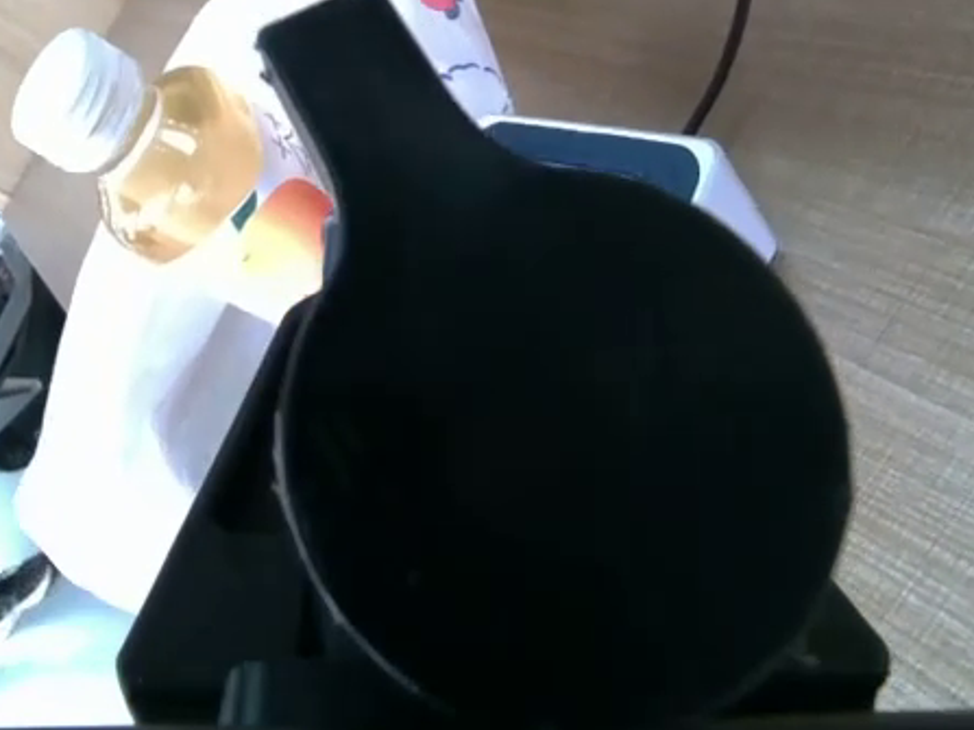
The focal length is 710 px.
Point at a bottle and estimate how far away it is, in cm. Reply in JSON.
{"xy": [208, 205], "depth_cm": 23.5}
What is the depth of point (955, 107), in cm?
24.3
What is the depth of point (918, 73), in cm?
25.4
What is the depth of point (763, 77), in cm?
28.7
